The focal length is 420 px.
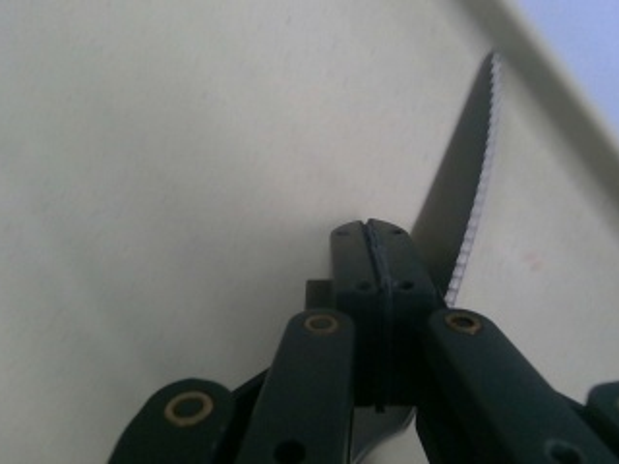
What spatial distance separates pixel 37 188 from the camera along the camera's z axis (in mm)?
119

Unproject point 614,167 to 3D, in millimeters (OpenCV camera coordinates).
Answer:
(77, -16, 103)

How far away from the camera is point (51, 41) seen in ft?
0.40

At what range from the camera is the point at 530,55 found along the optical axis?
10.7 cm

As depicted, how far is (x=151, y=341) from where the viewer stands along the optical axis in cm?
11.4

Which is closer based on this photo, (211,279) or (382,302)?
(382,302)

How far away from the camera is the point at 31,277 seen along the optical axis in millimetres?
117

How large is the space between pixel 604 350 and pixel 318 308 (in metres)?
0.08

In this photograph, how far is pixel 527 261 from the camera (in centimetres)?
10.7

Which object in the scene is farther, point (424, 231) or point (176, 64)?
point (176, 64)

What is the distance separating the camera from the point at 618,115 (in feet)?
0.36

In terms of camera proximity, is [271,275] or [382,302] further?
[271,275]

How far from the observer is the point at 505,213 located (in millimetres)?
108

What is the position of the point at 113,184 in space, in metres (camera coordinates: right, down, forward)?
(-0.054, -0.013, 0.117)

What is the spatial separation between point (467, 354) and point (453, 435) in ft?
0.04

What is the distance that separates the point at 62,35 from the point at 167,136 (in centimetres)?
4.3

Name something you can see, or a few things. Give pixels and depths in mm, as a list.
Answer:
- serrated knife blade (467, 205): 109 mm
- tray floor (130, 174): 117 mm

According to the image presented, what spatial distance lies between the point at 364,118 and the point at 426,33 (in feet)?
0.10
